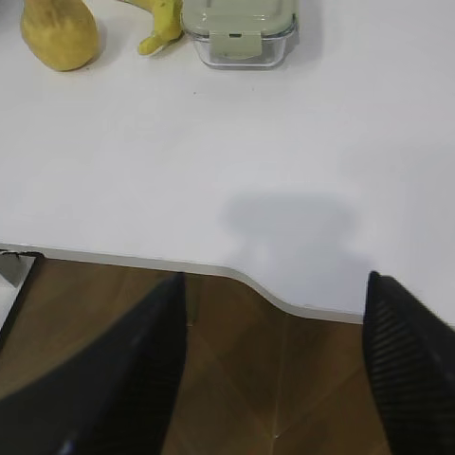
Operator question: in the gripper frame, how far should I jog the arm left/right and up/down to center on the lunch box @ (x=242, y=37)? left: 0.021 meters, up: 0.041 meters
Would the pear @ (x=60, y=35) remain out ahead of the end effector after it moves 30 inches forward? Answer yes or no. no
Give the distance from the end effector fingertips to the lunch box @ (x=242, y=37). around 0.347 meters
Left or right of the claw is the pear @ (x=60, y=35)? left
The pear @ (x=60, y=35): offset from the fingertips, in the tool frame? left: 0.187 meters, up: 0.042 meters, forward: 0.360 meters
